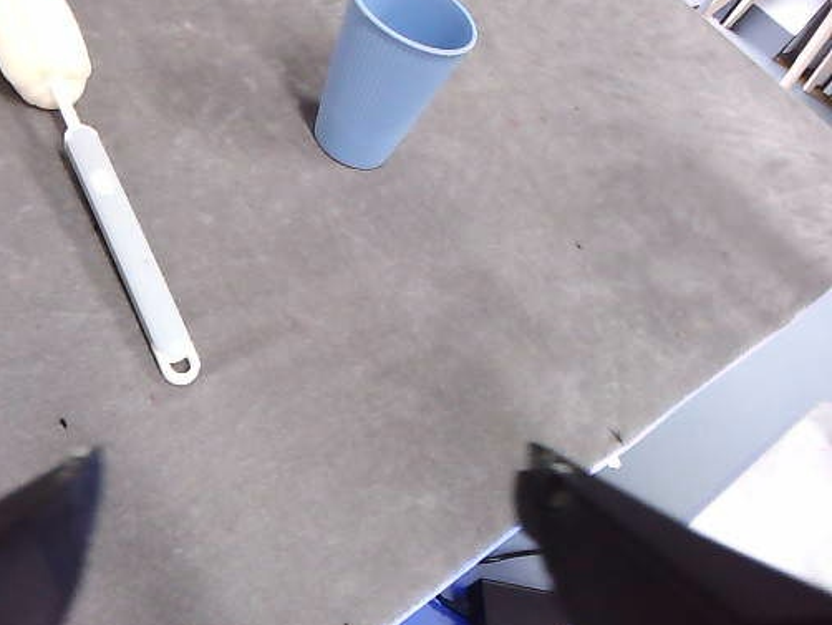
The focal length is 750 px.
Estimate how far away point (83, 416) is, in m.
0.35
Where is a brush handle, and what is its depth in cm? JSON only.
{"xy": [138, 267], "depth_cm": 39.1}
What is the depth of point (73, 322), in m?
0.38
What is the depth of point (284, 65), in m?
0.58
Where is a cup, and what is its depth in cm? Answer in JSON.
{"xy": [406, 19], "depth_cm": 49.5}
